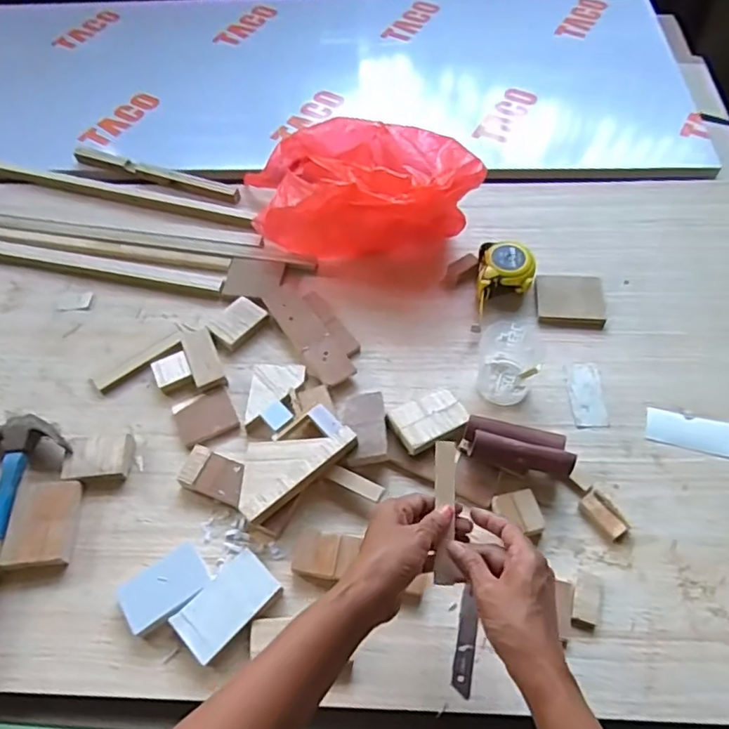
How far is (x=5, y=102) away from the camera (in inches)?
49.78

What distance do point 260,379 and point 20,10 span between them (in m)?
1.000

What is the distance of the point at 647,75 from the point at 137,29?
1.792 meters

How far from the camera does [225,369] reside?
0.667m

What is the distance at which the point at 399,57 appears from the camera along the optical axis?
1.929 m

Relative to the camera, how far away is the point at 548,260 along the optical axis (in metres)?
0.749

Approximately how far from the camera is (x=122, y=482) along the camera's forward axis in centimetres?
59.9

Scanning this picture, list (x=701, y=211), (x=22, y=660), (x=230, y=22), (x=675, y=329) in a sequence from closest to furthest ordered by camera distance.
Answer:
(x=22, y=660) < (x=675, y=329) < (x=701, y=211) < (x=230, y=22)

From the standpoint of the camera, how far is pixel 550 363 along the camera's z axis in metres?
0.659

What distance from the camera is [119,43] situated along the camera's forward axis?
1145mm

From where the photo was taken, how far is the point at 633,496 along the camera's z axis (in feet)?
1.866

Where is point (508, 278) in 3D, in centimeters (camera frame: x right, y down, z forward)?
(17.7, -10.6, 68.9)

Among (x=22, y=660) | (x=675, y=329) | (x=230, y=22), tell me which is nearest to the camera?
(x=22, y=660)

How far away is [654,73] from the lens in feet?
6.648

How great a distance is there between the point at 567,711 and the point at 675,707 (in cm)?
20.0

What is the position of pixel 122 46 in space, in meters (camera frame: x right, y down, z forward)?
(-0.496, -0.653, 1.146)

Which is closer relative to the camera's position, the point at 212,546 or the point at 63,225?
the point at 212,546

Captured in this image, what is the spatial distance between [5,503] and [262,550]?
0.271 meters

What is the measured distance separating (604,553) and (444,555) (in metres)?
0.193

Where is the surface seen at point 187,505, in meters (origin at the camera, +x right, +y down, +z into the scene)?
(-0.185, 0.147, 0.583)

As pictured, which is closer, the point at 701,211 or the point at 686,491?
the point at 686,491

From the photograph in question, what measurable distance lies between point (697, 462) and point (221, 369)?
0.525 metres
